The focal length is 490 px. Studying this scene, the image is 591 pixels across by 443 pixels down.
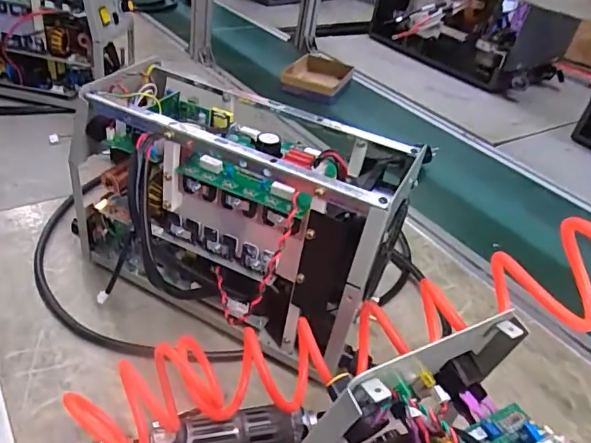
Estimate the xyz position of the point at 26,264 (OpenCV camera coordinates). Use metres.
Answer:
(-0.348, 0.055, 0.604)

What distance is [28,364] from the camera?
490 mm

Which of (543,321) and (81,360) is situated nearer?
(81,360)

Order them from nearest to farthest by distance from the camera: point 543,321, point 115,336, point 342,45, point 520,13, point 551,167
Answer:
point 115,336
point 543,321
point 551,167
point 520,13
point 342,45

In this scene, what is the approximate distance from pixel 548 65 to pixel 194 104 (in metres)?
1.23

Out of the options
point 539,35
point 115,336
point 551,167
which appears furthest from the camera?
point 539,35

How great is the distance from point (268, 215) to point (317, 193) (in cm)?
6.3

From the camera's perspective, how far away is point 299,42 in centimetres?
140.3

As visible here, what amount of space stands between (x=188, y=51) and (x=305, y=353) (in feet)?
3.44

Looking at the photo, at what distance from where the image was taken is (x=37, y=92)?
94.2cm

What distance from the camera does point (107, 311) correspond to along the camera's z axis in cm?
56.2

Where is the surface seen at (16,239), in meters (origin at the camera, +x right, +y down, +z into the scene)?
(-0.379, 0.025, 0.633)

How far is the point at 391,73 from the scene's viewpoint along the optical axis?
1.55 m

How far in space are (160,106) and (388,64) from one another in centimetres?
118.0

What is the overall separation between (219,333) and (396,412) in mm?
287

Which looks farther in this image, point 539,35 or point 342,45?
point 342,45

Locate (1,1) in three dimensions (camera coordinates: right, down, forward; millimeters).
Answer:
(-553, -414, 868)

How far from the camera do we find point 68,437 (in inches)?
17.40

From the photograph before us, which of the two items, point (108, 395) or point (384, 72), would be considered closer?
point (108, 395)

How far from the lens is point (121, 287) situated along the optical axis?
1.932 ft

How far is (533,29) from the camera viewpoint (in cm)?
119.7

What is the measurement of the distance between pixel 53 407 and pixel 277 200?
29.4 centimetres

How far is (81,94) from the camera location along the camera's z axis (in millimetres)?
485
